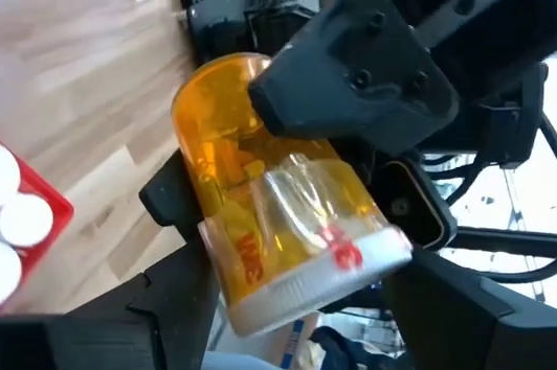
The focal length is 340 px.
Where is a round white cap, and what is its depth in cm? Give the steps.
Position in the image: (24, 218)
Edges: (11, 244), (38, 196)
Apparent size = √((38 - 11)² + (244 - 196)²) = 55 px
Physical size ≈ 3.6 cm
Depth = focal length × physical size / apparent size = 340 × 3.6 / 55 = 22.3 cm
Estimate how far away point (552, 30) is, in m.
0.11
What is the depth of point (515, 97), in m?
0.18
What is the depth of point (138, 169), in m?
0.43
